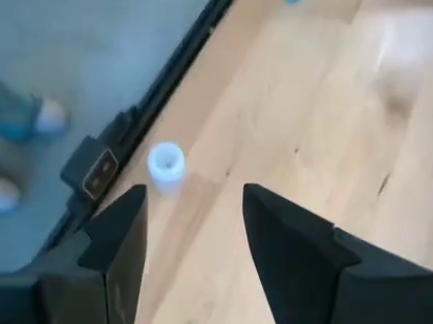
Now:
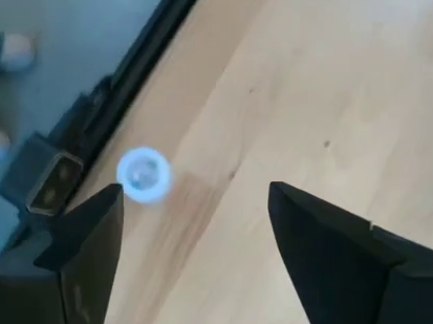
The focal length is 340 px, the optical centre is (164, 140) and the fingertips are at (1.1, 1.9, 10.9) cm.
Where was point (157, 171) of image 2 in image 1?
[177, 159]
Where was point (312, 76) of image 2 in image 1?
[282, 104]
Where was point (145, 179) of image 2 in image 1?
[168, 163]
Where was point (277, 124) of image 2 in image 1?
[259, 137]
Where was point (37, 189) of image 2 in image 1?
[90, 174]
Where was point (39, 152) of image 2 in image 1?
[92, 148]
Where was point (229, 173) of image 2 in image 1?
[225, 172]
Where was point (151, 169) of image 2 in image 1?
[173, 156]
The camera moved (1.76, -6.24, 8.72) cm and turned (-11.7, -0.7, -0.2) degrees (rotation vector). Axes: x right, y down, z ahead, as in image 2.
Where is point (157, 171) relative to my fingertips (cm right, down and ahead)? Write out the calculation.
In image 1: (177, 159)
Lens distortion: small
With the camera's turn undone = (177, 159) rotated by (11.7, 0.7, 0.2) degrees = (181, 89)
Parallax in y = 89 - 171 = -82 px
Pixels from centre = 89 - 140 = -51 px
Depth = (focal length * move down - pixels from centre * move ahead) / parallax = (340 * (-6.24) - (-51) * 8.72) / (-82) = (-2121.6 - (-444.72)) / (-82) = -1676.88 / (-82) = 20.4 cm
Right of the camera = (x - centre x) * depth / focal length = (157 - 164) * 20.4 / 340 = -0.4 cm
Down from the camera = (y - centre y) * depth / focal length = (171 - 140) * 20.4 / 340 = 1.9 cm
Offset = (right, down, depth) - fingertips = (-0.4, 1.9, 20.4) - (1.1, 1.9, 10.9) = (-1.5, 0.0, 9.5) cm
Between the fingers? no
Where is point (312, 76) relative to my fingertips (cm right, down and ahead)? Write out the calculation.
In image 1: (282, 104)
Lens distortion: small
With the camera's turn undone = (282, 104) rotated by (11.7, 0.7, 0.2) degrees = (292, 31)
Parallax in y = 31 - 76 = -45 px
Pixels from centre = 31 - 140 = -109 px
Depth = (focal length * move down - pixels from centre * move ahead) / parallax = (340 * (-6.24) - (-109) * 8.72) / (-45) = (-2121.6 - (-950.48)) / (-45) = -1171.12 / (-45) = 26.0 cm
Right of the camera ~ 11.5 cm
Down from the camera ~ -5.0 cm
Offset = (right, down, depth) - fingertips = (11.5, -5.0, 26.0) - (1.1, 1.9, 10.9) = (10.4, -6.9, 15.1) cm
Between the fingers? no
